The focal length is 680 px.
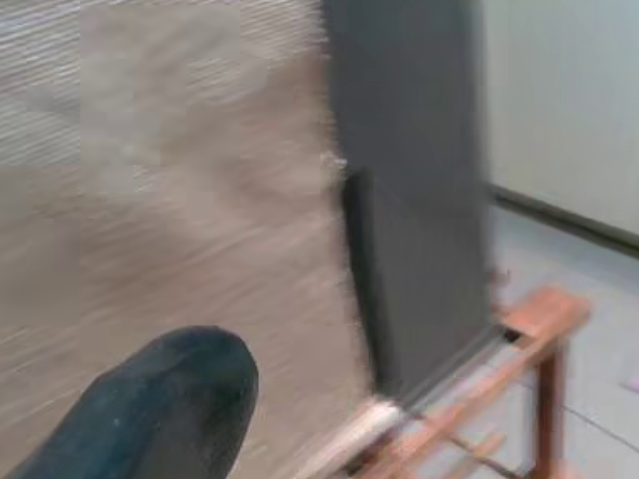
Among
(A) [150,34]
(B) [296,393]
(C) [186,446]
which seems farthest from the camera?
(B) [296,393]

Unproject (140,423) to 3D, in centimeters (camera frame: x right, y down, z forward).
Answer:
(-1.7, 1.8, 6.8)

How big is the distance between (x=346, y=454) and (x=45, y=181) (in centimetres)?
18.8

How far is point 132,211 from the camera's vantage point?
0.225 metres

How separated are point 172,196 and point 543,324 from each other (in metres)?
0.272

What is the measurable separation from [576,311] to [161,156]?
0.986 feet

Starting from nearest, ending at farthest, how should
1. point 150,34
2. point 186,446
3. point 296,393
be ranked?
point 186,446
point 150,34
point 296,393

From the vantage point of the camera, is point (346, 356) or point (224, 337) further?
point (346, 356)

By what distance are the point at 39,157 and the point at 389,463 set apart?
226 mm

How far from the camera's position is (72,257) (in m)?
0.218

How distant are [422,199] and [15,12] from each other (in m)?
0.179

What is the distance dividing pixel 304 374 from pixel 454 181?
11.6 centimetres

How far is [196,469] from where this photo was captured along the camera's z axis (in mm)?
81

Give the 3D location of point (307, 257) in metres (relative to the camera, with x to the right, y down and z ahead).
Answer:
(-0.004, 0.008, 0.276)

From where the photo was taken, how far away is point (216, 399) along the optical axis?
8.6cm

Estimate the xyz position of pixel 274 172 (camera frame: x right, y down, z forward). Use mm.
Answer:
(-16, -24, 254)

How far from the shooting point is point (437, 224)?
1.071 feet

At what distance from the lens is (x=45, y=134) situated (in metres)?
0.204

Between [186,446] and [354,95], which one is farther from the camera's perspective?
[354,95]

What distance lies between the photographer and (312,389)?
0.299 meters

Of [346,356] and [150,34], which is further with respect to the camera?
[346,356]

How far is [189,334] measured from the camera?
9.1 cm

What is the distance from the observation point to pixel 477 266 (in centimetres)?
36.0
